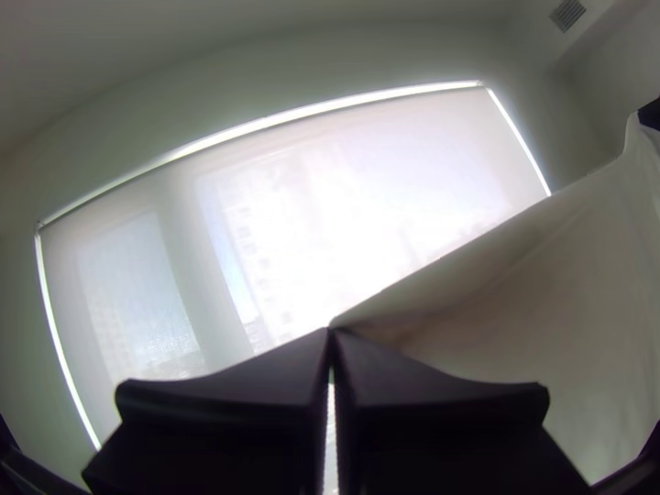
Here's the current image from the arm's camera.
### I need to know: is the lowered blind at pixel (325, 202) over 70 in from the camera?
Nope

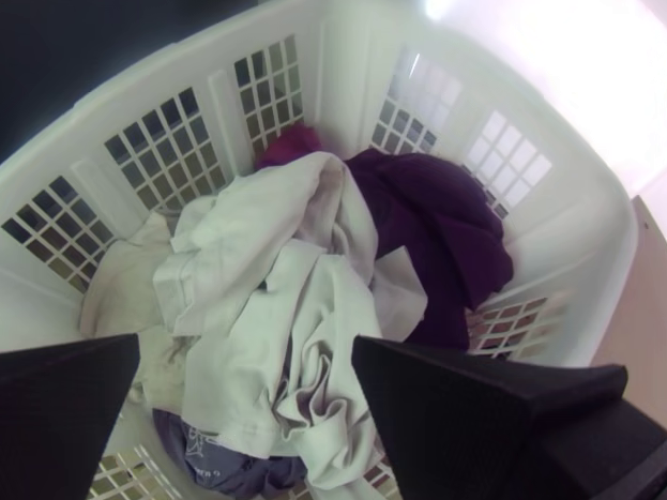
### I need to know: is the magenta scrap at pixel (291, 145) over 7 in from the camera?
Yep

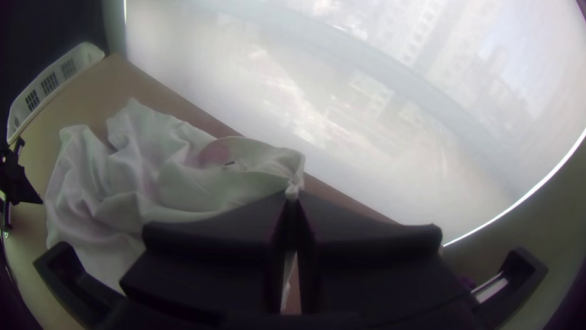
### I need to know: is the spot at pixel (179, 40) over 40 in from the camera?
Nope

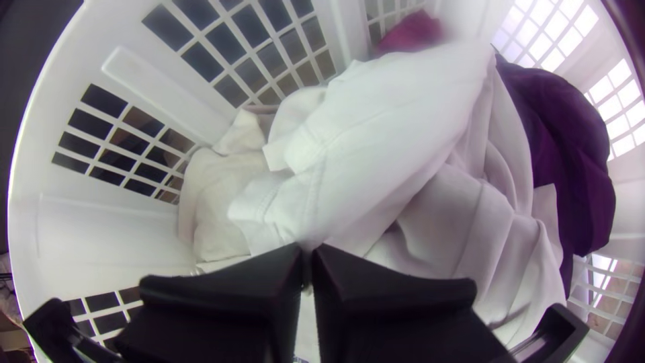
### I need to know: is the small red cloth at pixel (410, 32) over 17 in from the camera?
Nope

